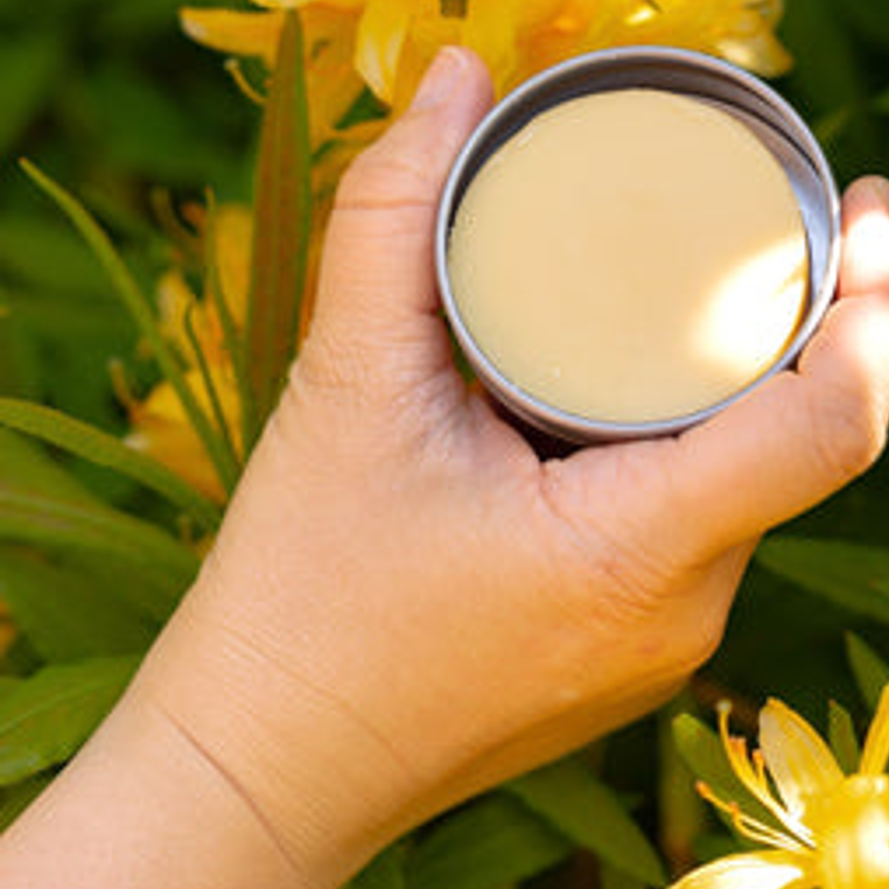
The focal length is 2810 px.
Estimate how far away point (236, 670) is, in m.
0.46
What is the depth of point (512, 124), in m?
0.47
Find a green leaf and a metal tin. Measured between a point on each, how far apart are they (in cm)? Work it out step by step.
Green leaf: at (278, 229), depth ≈ 50.0 cm
Metal tin: at (677, 82), depth ≈ 47.7 cm
Difference in the image plane ≈ 7.5 cm
Depth difference = 50.0 - 47.7 = 2.3 cm
Total distance = sqrt(difference in the image plane^2 + depth difference^2) = sqrt(7.5^2 + 2.3^2) = 7.8 cm
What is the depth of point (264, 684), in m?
0.46
